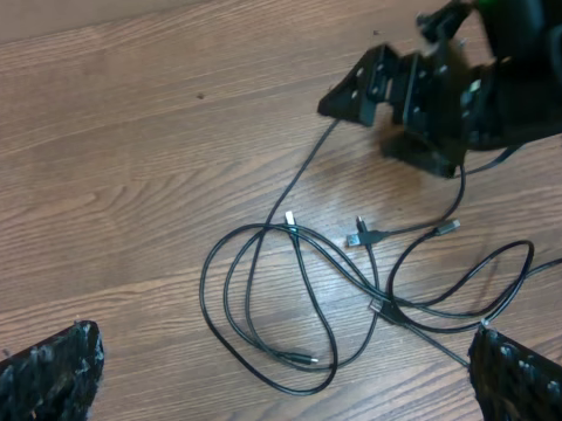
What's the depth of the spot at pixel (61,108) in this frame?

51.9 centimeters

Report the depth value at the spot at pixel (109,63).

53.4 centimeters

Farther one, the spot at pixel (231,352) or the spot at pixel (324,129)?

the spot at pixel (324,129)

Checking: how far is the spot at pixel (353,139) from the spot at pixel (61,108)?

39.2 centimeters

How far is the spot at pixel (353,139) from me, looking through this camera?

48.4 centimeters

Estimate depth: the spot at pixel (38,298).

45.3 centimeters

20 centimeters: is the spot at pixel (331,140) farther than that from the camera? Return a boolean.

true

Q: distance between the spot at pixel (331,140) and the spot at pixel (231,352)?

28.1 centimeters

